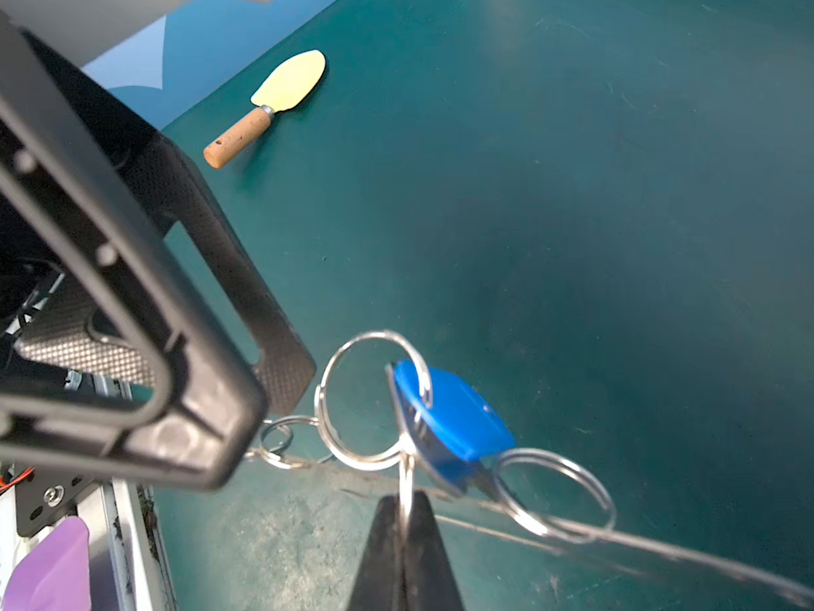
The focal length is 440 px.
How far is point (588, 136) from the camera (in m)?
0.36
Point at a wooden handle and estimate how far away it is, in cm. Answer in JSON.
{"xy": [246, 130], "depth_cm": 46.5}
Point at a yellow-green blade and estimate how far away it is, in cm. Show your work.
Pixel: (299, 72)
Opposite edges: (268, 106), (318, 50)
Apparent span = sqrt((318 - 268)**2 + (106 - 50)**2) = 75 px
Actual span ~ 9.2 cm
Depth = focal length * actual span / apparent span = 440 * 9.2 / 75 = 54.0 cm
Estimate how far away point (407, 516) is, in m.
0.08
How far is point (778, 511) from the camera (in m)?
0.21
